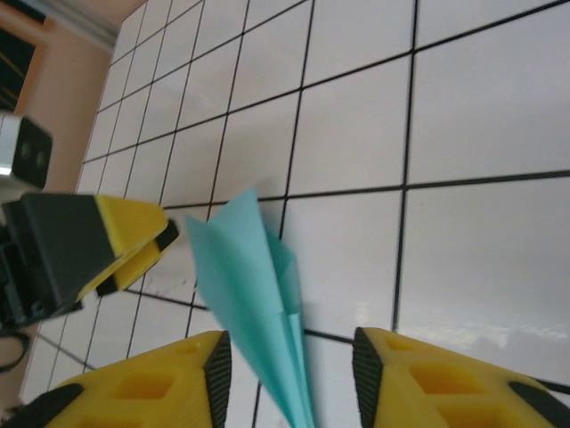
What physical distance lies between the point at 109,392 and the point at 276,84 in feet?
1.03

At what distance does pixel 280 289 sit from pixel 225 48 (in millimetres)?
302

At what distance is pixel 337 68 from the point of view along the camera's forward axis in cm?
28.8

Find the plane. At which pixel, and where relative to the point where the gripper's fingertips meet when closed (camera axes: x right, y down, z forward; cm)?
(251,290), offset (-2.6, 1.9, 16.6)

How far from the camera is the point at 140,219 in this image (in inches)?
7.77

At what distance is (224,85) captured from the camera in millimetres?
393

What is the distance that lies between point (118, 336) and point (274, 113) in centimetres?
31.1

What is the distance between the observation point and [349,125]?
265 millimetres

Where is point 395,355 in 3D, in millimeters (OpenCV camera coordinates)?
(23, 29, 73)

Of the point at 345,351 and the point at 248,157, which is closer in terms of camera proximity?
the point at 345,351

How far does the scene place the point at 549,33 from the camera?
0.19 metres

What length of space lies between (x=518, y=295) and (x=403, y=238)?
6.7 centimetres

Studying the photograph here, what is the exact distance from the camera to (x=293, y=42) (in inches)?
13.10

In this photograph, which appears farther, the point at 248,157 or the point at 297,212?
the point at 248,157

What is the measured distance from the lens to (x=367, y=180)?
0.24 m

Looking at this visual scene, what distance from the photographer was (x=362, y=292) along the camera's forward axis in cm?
22.6

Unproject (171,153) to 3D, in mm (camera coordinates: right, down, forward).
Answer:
(-140, -79, 434)

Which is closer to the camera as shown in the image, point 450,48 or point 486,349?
point 486,349
